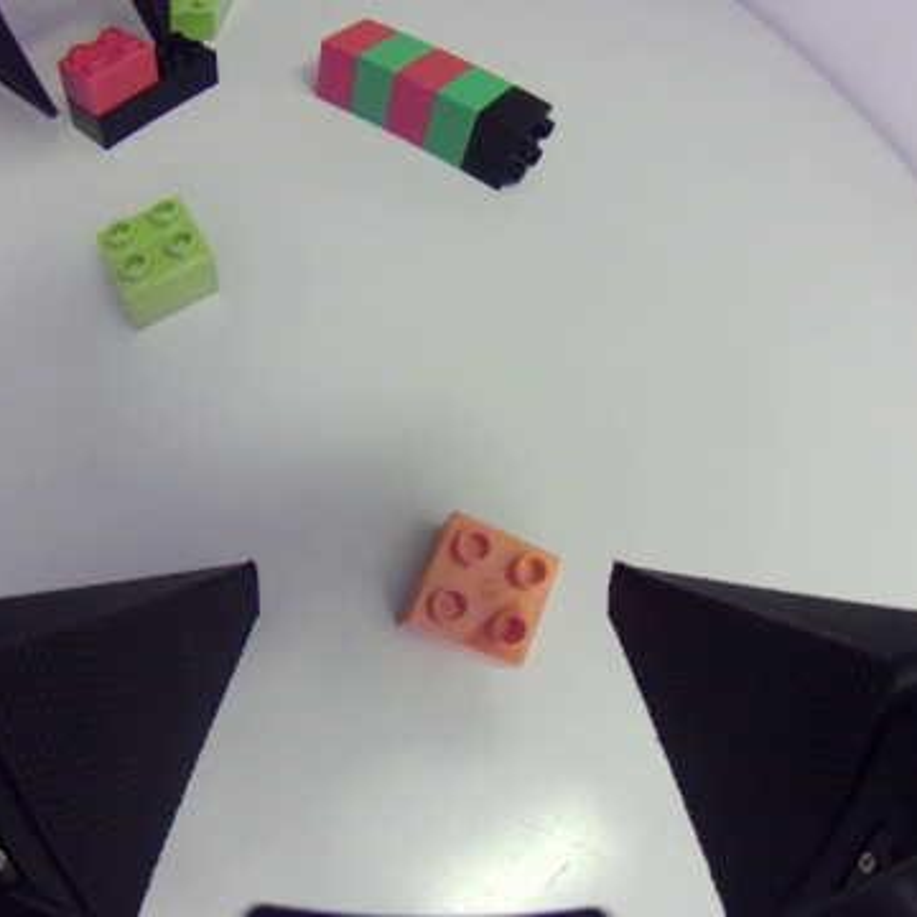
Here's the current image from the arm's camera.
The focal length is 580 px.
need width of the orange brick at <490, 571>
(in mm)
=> 32
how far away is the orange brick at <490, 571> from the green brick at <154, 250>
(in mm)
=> 135
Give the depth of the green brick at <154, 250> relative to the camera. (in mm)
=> 156
